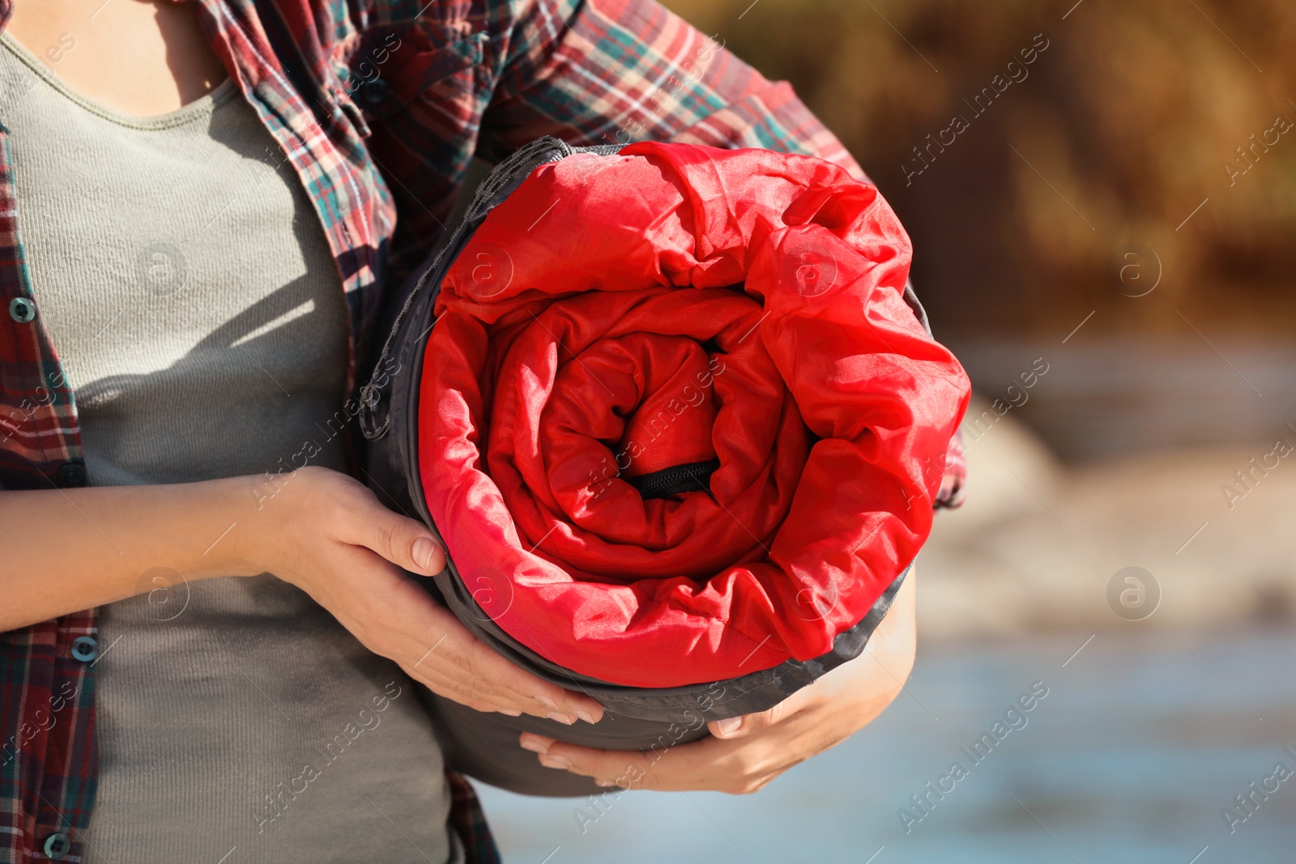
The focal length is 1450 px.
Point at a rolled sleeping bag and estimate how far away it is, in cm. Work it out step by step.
Position in the image: (662, 434)
Endpoints: (559, 792), (745, 149)
Size in pixels = √((745 - 559)² + (792 - 149)²) = 669 px
Real size ≈ 27.0 cm
Distance = focal length × real size / size in pixels = 1450 × 27.0 / 669 = 58.5 cm
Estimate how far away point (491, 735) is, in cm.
67.6
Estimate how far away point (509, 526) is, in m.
0.568
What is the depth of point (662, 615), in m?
0.557
